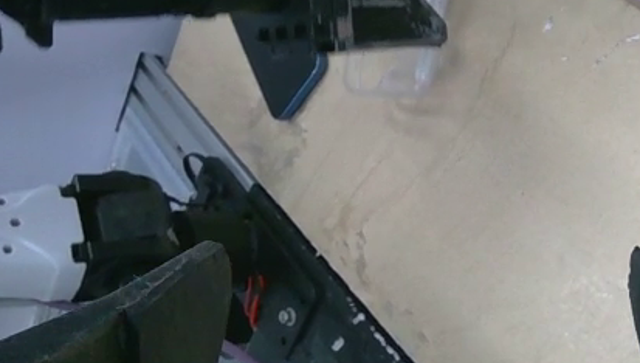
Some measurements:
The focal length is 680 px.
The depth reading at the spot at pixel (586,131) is thirty-four centimetres.
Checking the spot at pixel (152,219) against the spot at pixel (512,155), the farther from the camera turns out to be the spot at pixel (152,219).
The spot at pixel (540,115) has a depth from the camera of thirty-seven centimetres.
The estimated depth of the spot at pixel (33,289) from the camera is forty-six centimetres.
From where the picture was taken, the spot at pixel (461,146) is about forty-one centimetres away.
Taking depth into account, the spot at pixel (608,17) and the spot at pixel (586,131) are six centimetres apart.
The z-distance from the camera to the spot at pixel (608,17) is thirty-four centimetres.
